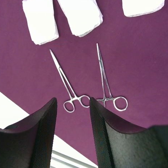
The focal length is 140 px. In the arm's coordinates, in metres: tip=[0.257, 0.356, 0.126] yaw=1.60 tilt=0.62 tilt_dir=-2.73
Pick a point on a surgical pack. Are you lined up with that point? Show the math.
Surgical pack: pixel (143, 3)
Spot straight below the gripper: (89, 76)
Offset right in the image ≈ 0.074 m
Offset up in the image ≈ 0.110 m
Image right, in the arm's axes = (cos(yaw), sin(yaw)) = (cos(1.60), sin(1.60)) = (-0.029, 1.000)
Image up, in the arm's axes = (-sin(yaw), cos(yaw)) = (-1.000, -0.029)
Move = offset right × image right + offset up × image up = 0.074 × (-0.029, 1.000) + 0.110 × (-1.000, -0.029) = (-0.112, 0.071) m
New position = tip + move = (0.257, 0.356) + (-0.112, 0.071) = (0.145, 0.427) m
Length of the move = √((-0.112)² + 0.071²) = 0.133 m
Lined up (within 0.02 m)? 0.133 ≥ 0.02, so no
